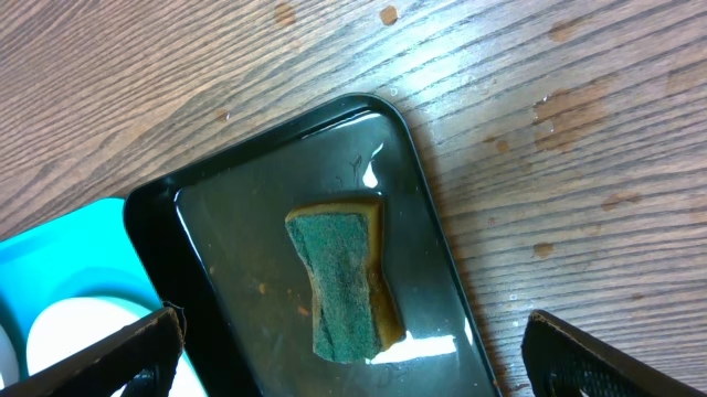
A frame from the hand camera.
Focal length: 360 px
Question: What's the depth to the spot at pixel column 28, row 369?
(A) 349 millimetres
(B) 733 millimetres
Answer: A

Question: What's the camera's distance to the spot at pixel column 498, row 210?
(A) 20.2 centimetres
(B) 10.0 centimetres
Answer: A

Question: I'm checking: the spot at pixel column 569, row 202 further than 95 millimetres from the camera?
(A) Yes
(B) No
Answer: A

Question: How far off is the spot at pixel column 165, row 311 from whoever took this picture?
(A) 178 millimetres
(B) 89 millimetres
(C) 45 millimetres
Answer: B

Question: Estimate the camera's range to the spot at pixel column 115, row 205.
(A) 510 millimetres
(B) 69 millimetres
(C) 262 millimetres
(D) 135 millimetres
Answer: C

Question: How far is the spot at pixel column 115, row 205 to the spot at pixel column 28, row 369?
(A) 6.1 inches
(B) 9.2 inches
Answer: B

